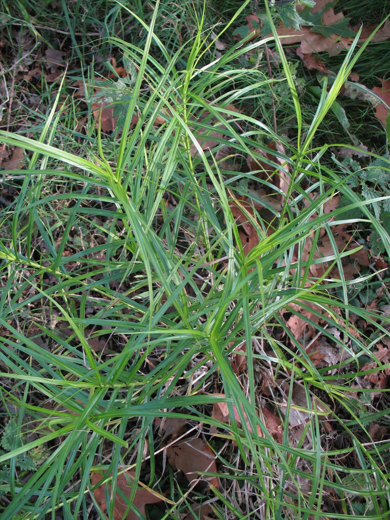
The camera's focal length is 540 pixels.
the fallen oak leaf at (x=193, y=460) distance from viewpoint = 77.2 centimetres
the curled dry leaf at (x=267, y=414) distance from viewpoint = 80.0 centimetres
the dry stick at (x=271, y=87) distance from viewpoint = 89.8 centimetres
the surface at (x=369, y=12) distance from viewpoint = 106.5 centimetres
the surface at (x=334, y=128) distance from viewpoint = 100.5 centimetres
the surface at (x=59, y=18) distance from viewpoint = 104.9 centimetres
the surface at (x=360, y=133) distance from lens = 100.8 centimetres
